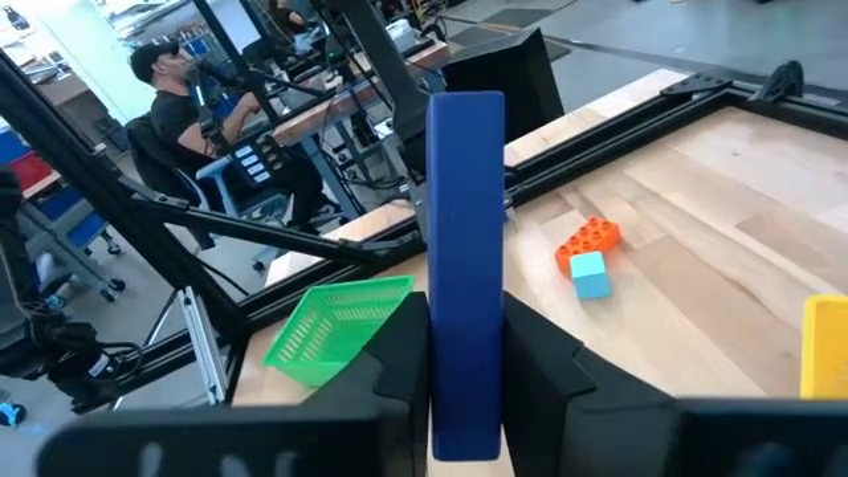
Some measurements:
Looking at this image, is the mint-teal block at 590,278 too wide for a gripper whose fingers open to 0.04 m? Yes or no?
No

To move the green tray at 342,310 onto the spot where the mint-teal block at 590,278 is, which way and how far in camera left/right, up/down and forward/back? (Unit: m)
Right by 0.243 m / up by 0.050 m / back by 0.120 m

